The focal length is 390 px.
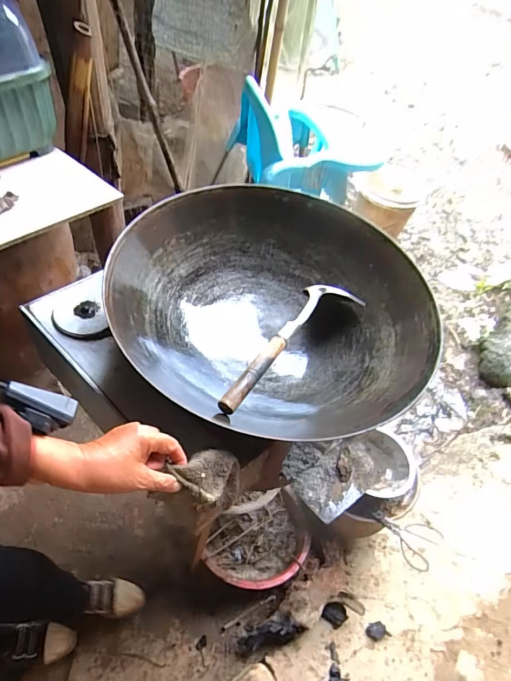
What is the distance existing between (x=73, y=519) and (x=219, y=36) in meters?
2.040

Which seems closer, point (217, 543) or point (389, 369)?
point (389, 369)

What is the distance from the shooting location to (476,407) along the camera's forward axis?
5.179 ft

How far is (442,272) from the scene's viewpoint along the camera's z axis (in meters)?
2.035

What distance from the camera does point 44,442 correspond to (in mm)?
353

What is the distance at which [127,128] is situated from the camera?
1.326 m

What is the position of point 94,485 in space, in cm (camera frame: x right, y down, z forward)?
(-16.5, 15.1, 36.6)

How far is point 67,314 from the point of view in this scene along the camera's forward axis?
63.2cm

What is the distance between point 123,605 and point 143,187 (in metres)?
1.465

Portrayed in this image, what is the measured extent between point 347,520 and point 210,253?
0.770m

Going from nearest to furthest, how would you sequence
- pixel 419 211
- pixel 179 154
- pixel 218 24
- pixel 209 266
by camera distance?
pixel 209 266, pixel 179 154, pixel 218 24, pixel 419 211

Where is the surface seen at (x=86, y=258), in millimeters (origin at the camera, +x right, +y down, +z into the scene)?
(-631, -276, 1460)

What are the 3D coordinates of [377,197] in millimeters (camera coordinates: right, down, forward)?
(488, -559, 1856)

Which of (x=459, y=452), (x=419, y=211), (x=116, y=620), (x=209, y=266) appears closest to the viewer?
(x=209, y=266)

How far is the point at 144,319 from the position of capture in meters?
0.627

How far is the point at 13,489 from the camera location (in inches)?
41.73

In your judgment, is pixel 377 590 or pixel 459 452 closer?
pixel 377 590

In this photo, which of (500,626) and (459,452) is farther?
(459,452)

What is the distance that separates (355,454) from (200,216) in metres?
0.532

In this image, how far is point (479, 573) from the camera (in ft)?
3.401

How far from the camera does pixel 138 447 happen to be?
0.394 m

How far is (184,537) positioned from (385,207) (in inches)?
61.27

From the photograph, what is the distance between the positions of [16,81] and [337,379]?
2.582 feet
